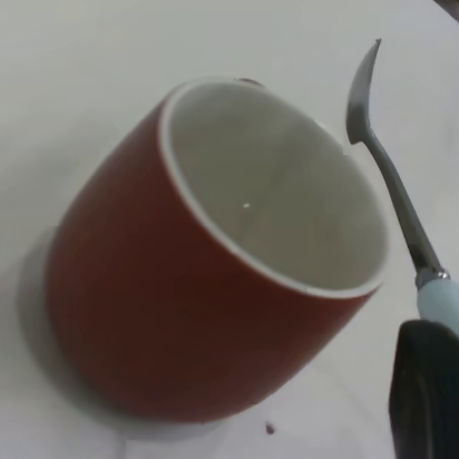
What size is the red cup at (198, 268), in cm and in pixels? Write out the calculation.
Physical span ≈ 10.9 cm
Edges: (88, 383), (329, 133)
Span in the image = sqrt((329 - 88)^2 + (383 - 133)^2) = 347 px
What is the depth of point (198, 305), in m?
0.175
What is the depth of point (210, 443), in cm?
23.4
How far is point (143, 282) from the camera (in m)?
0.180
